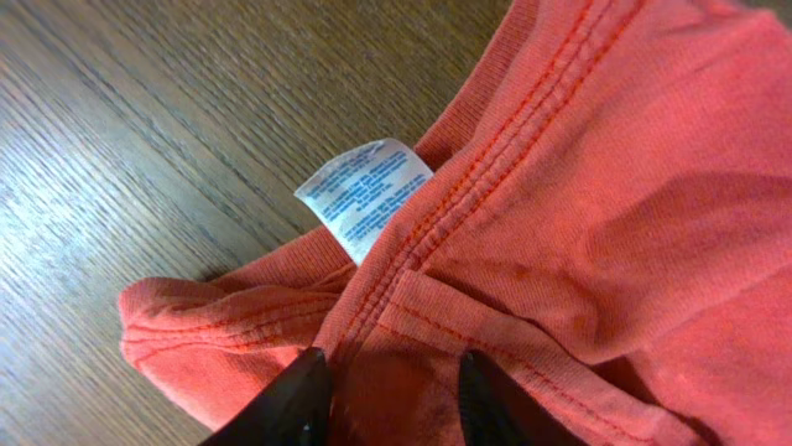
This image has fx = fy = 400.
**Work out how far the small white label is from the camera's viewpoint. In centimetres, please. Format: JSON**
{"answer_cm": 11.0}

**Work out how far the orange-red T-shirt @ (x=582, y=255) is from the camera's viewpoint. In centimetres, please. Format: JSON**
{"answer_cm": 9.1}

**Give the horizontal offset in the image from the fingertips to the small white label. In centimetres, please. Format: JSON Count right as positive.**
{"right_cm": -0.8}

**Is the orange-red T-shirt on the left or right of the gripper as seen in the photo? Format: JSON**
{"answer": "right"}

